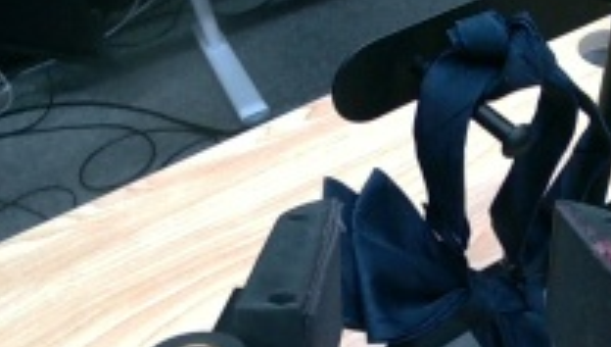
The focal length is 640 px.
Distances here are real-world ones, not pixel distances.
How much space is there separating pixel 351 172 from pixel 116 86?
1.404 metres

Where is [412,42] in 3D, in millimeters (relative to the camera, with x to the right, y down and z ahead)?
(28, -34, 166)

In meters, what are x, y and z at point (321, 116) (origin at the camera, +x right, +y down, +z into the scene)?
(0.014, -0.041, 0.463)

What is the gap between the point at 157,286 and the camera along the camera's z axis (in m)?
0.381

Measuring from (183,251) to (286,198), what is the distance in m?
0.071

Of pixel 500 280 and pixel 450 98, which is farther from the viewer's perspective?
pixel 500 280

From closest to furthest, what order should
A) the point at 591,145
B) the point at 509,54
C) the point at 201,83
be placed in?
1. the point at 509,54
2. the point at 591,145
3. the point at 201,83

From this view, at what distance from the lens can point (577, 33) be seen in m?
0.475

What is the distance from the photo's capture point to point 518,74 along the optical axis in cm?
15.0

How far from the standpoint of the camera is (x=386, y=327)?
166mm

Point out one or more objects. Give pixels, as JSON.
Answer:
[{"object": "navy bow tie", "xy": [453, 274]}]

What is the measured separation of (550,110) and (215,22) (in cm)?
158.9

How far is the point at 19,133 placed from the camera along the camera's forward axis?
1.635 m

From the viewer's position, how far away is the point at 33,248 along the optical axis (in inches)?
16.68

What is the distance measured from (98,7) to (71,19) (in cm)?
41.3

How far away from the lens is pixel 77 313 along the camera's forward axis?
14.90 inches

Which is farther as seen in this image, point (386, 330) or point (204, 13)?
point (204, 13)

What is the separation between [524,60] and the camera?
0.149 m
